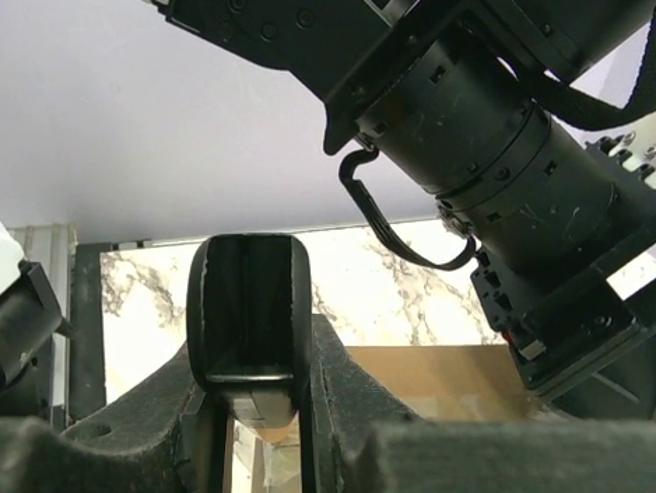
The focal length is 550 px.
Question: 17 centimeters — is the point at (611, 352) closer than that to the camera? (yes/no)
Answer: no

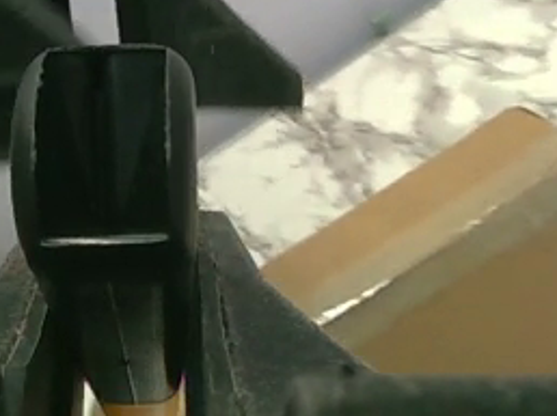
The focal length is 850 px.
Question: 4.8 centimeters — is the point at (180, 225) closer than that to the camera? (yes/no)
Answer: no

